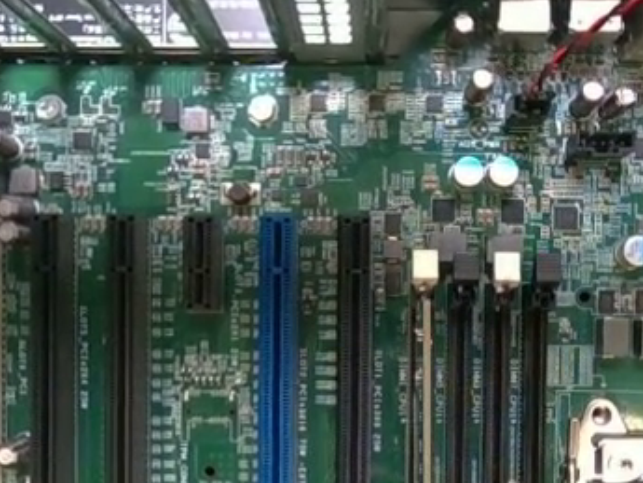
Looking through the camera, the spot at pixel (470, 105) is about 205 millimeters away.
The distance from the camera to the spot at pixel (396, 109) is 207 millimeters.
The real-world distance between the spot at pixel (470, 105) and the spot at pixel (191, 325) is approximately 98 millimeters.
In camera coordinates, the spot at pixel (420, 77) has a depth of 207 millimeters.
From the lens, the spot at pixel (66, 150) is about 212 millimeters away.
